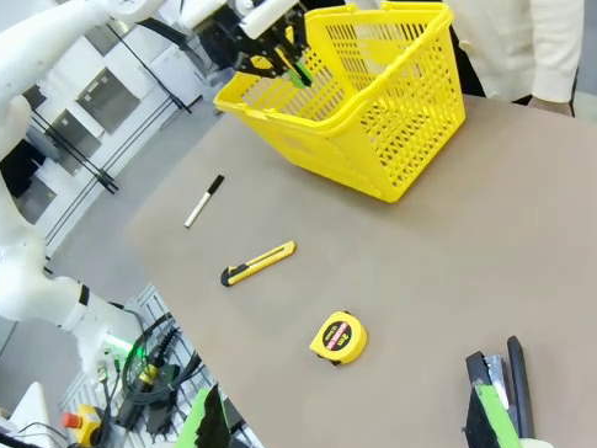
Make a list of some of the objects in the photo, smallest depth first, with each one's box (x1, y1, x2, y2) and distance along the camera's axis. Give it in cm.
yellow plastic basket: [215, 2, 465, 202], 51.5 cm
yellow tape measure: [309, 311, 367, 364], 51.8 cm
yellow utility knife: [220, 240, 297, 287], 70.9 cm

